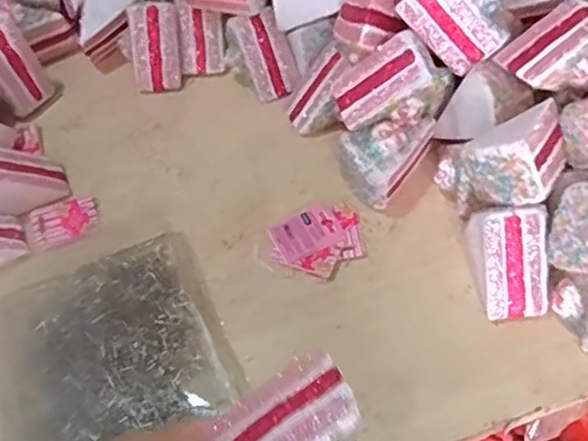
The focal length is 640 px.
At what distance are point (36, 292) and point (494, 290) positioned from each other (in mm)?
409

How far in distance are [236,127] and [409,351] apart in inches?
12.29

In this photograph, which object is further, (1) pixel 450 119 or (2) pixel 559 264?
(1) pixel 450 119

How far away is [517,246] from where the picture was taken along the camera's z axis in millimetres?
523

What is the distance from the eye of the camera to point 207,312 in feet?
1.828

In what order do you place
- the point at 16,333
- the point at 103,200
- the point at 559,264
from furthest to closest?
the point at 103,200 > the point at 16,333 > the point at 559,264

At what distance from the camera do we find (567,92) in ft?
1.853

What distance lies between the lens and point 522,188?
1.664ft

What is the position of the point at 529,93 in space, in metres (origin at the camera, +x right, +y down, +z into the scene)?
(0.210, -0.112, 0.580)

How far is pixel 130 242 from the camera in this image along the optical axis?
24.00 inches

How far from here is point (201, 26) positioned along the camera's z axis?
29.12 inches

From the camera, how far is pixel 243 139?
0.685m

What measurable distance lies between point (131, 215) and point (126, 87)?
0.193 m

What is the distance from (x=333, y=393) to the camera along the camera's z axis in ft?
0.920

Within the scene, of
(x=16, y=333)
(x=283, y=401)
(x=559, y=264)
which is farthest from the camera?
(x=16, y=333)

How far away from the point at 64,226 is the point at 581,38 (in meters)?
0.502

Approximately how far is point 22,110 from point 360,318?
18.02 inches

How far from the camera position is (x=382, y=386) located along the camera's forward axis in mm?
509

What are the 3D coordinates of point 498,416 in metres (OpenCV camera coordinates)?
(0.158, 0.152, 0.486)

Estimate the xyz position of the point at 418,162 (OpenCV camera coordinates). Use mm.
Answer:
(122, -56, 632)

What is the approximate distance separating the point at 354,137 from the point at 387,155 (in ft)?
0.118

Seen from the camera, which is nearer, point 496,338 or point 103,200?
point 496,338

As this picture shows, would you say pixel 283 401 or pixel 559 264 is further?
pixel 559 264
